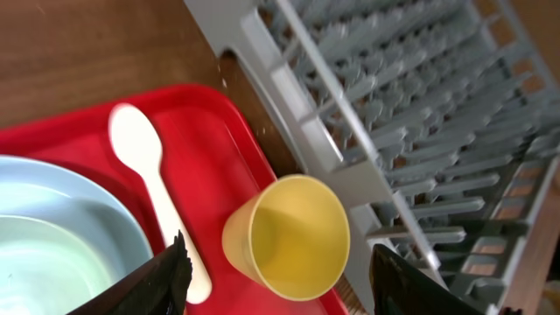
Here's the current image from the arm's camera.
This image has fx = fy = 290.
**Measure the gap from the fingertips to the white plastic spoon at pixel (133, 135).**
17.1 cm.

